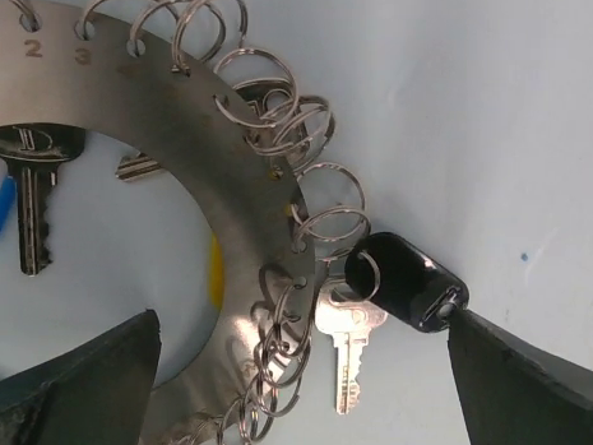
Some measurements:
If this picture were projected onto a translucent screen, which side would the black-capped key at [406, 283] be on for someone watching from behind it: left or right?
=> Left.
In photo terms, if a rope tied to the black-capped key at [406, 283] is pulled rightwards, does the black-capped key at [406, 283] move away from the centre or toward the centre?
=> Away from the centre.
